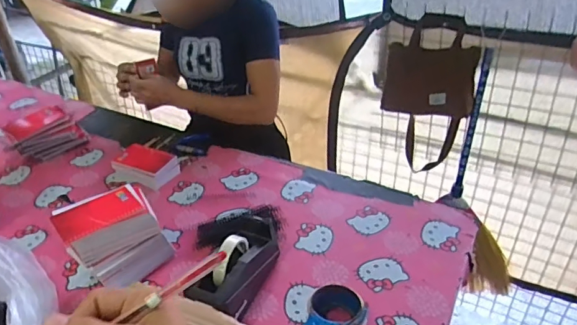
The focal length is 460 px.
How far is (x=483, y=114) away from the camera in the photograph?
1541 mm

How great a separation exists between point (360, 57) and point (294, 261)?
99.5 cm

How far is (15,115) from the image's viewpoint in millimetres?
1476

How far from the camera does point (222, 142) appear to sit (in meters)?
1.625

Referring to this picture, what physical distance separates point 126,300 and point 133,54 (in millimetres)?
2308

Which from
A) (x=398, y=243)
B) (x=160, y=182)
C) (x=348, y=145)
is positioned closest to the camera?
(x=398, y=243)

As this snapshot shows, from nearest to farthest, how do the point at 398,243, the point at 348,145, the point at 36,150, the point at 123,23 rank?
the point at 398,243, the point at 36,150, the point at 348,145, the point at 123,23

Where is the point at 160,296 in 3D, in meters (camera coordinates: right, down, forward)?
(-0.084, 0.088, 0.299)

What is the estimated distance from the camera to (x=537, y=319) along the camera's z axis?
1.944 meters

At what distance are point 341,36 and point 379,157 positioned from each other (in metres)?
0.510

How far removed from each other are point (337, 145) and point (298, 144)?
173 mm

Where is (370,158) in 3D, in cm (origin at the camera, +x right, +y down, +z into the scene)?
(33.7, -1.7, 188.4)

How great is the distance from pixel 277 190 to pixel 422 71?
0.745 meters

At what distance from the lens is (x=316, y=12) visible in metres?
1.748

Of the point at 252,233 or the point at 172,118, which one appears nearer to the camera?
the point at 252,233

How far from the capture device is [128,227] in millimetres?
777

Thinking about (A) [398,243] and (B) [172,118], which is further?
(B) [172,118]

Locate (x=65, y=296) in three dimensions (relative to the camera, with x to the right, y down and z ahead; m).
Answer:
(-0.404, 0.243, 0.829)

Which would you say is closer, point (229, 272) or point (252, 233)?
point (229, 272)

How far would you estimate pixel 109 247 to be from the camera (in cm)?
77.0

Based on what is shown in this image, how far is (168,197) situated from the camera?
1.066m

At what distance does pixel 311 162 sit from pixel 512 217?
32.10 inches

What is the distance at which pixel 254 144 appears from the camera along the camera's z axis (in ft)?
5.291
